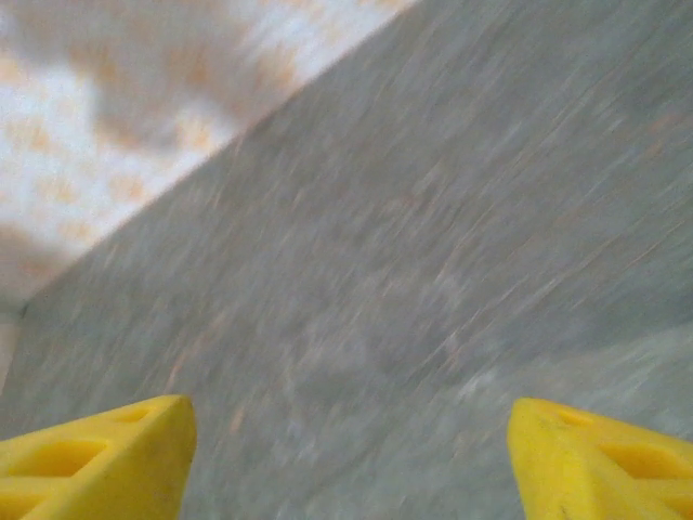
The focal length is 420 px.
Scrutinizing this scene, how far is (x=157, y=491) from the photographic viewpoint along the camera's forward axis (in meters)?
0.078

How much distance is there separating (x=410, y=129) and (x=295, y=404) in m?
0.241

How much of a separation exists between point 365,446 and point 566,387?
12.8 cm

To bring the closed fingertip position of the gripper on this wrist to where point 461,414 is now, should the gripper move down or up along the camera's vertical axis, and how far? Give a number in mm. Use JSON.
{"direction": "down", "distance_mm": 57}

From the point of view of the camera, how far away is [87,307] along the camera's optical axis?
601mm

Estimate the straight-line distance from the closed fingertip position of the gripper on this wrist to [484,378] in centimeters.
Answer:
17.5

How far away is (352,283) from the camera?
330mm

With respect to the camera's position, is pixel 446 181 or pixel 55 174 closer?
pixel 446 181

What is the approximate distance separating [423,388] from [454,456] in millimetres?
42

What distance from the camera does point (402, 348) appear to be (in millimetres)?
284

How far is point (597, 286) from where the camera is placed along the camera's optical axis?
0.752ft

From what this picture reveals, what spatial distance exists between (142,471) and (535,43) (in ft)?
1.173

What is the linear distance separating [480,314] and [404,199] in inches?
4.46

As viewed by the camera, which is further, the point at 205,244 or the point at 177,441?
the point at 205,244

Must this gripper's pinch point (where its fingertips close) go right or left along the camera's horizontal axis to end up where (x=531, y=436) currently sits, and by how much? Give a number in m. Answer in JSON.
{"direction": "right", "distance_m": 0.035}

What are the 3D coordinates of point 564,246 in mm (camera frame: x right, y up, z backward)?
(125, 6, -247)

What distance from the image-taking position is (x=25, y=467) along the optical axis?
65 millimetres

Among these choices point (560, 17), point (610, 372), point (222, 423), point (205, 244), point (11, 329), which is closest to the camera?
point (610, 372)

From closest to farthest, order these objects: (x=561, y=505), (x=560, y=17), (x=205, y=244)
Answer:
(x=561, y=505), (x=560, y=17), (x=205, y=244)

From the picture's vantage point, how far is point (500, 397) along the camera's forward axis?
23.7 centimetres

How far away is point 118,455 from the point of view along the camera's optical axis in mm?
66

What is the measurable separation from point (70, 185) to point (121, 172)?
77 millimetres

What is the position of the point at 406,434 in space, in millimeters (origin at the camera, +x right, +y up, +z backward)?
(34, -110, -260)

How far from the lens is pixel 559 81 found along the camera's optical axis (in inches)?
11.45

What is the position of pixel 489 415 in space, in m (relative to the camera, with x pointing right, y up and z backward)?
(0.078, -0.089, -0.236)

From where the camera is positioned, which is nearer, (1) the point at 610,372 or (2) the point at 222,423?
(1) the point at 610,372

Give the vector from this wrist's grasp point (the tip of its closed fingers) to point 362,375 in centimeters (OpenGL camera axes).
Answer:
(0.8, -4.8, -20.1)
